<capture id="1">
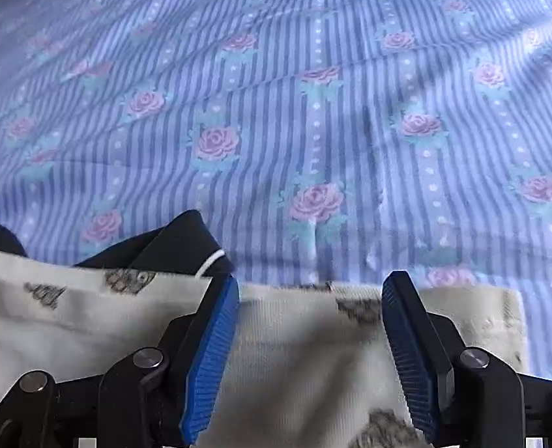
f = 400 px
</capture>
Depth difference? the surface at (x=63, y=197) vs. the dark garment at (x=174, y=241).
1.8 in

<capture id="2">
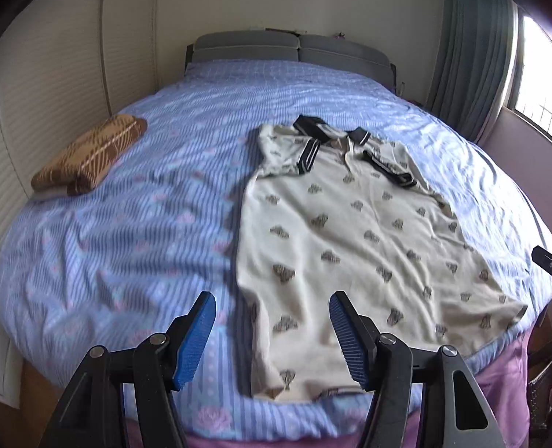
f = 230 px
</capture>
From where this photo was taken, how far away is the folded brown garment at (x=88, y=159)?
10.8 in

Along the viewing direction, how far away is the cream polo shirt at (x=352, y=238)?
10.2 in

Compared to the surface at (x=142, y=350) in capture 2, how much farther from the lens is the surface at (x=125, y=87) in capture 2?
46.9 in

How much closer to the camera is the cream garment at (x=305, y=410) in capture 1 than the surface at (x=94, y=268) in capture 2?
3.6 in

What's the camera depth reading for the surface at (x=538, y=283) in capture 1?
5.3 in

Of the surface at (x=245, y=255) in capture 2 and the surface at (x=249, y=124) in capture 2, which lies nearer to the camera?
the surface at (x=245, y=255) in capture 2

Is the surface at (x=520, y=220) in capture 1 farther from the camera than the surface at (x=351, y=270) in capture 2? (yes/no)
no

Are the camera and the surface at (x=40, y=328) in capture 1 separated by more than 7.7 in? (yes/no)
no

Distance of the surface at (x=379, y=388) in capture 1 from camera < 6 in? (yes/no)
yes

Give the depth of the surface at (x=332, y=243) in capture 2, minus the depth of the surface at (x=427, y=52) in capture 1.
1.6 in

